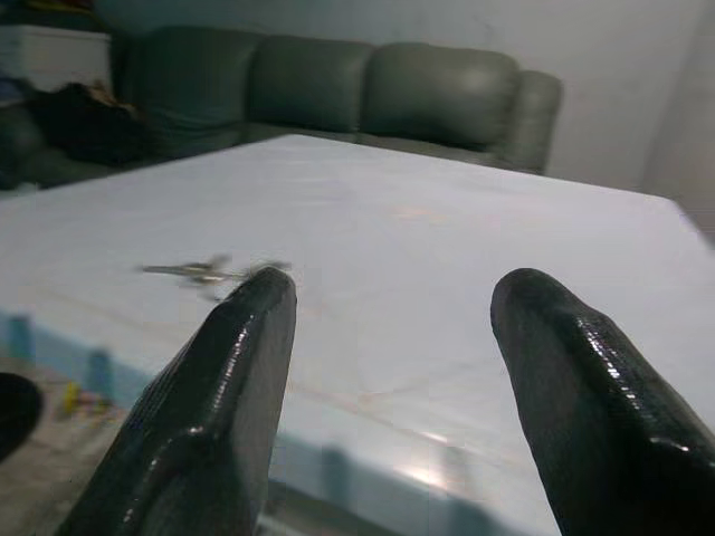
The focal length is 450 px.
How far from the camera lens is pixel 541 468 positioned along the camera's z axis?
0.078 metres

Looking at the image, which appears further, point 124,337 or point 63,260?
point 63,260

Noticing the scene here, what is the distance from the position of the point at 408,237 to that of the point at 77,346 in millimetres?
330

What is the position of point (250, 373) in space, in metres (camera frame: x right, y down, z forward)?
(-0.015, 0.016, 0.066)

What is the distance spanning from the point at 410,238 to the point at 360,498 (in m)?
0.316

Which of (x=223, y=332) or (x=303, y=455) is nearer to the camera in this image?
(x=223, y=332)

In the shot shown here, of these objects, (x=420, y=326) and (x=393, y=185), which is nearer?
(x=420, y=326)

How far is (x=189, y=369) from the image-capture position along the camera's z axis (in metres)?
0.065

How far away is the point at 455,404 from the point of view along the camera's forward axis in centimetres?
26.6

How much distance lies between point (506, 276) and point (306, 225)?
0.413 m

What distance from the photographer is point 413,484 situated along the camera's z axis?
0.215 meters

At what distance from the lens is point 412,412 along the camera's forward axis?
0.841 feet

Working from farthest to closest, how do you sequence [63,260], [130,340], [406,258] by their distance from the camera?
[406,258], [63,260], [130,340]

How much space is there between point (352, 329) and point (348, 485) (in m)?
0.117

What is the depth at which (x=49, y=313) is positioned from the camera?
301 mm

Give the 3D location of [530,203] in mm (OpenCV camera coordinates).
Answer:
(302, -99, 792)

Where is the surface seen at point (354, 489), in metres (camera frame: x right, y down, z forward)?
(0.000, 0.113, 0.226)

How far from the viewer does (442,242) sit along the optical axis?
49.8cm

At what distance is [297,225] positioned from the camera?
19.69 inches

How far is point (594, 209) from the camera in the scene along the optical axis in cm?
80.0

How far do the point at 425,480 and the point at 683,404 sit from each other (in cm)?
17.8

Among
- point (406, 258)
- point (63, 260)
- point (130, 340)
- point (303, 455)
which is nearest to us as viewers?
point (303, 455)

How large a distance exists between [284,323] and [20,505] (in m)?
1.044
